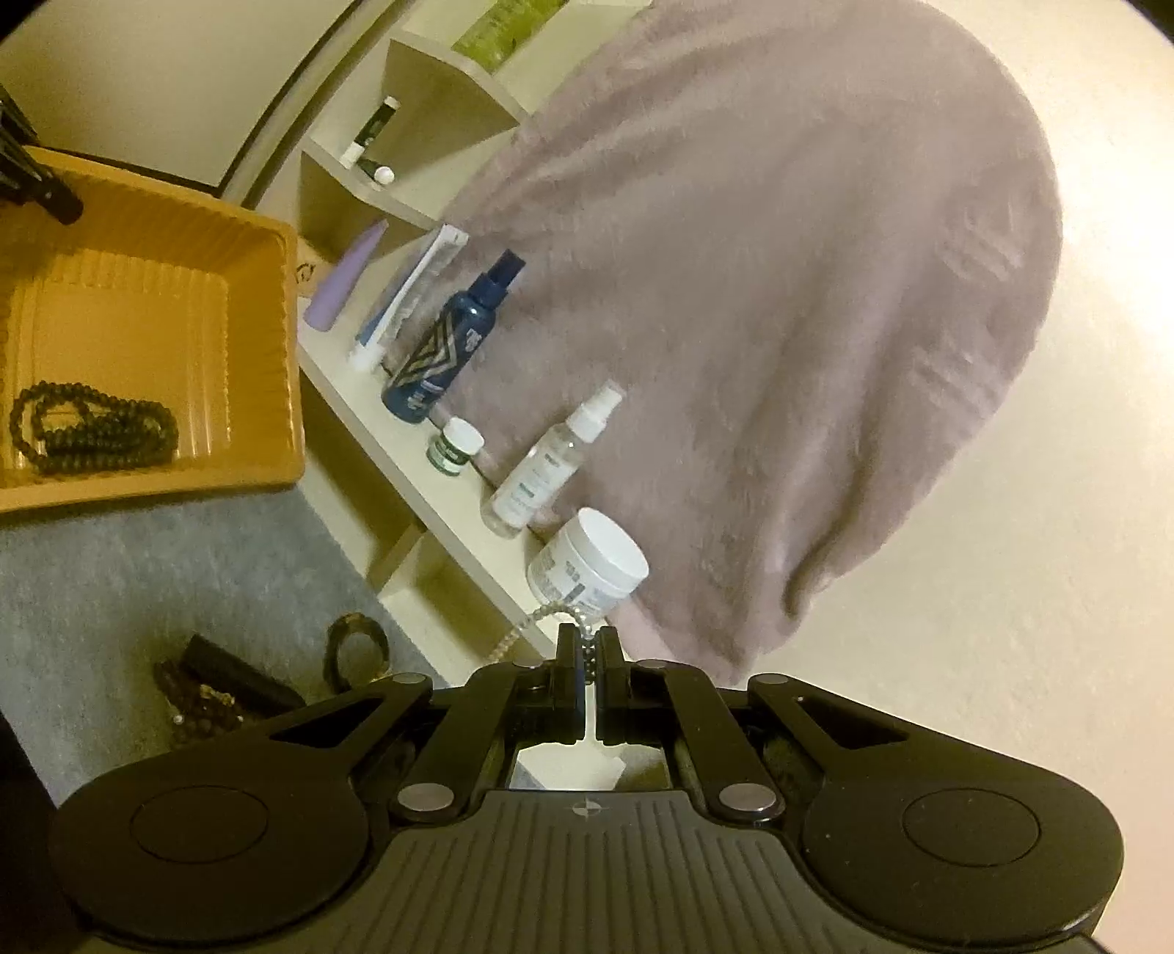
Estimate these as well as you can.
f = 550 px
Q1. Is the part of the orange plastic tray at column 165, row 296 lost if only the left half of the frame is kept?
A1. no

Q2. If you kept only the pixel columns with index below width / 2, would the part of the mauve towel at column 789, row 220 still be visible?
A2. no

